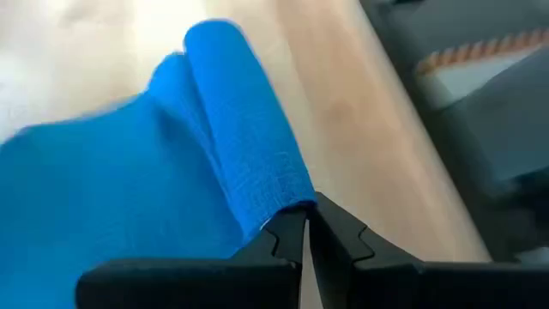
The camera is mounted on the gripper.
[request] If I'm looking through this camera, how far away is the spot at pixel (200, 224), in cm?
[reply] 13.1 cm
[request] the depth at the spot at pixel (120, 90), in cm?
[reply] 14.9 cm
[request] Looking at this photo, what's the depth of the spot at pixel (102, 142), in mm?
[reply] 142 mm
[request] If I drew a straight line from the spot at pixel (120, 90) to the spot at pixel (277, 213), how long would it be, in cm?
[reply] 11.9 cm
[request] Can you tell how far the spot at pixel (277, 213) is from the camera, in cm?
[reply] 8.4 cm
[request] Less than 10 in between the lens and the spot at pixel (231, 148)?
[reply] yes
